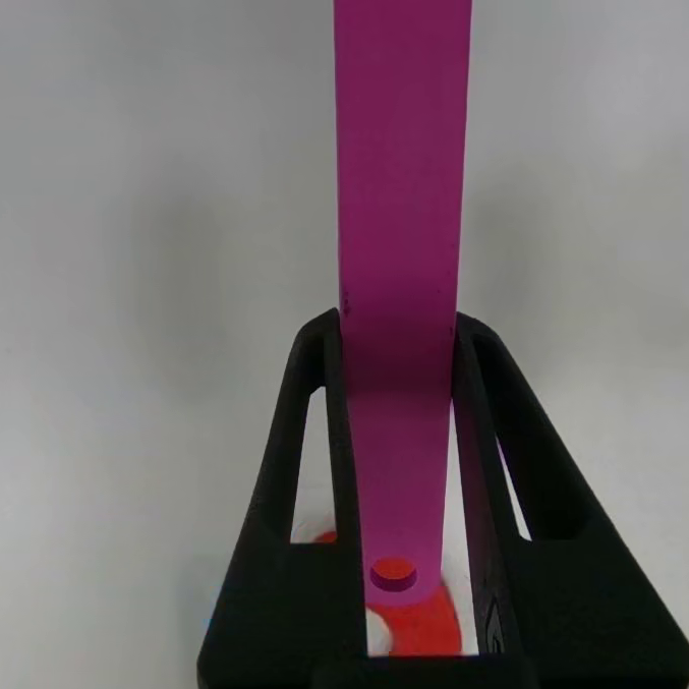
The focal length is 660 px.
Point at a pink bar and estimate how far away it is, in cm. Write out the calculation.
Position in the image: (402, 205)
Edges: (340, 327), (454, 327)
Apparent size = 454 - 340 = 114 px
Real size ≈ 2.0 cm
Distance = focal length × real size / apparent size = 660 × 2.0 / 114 = 11.6 cm
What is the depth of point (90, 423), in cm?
19.0
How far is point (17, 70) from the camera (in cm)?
17.4
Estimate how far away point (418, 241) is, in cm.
11.0
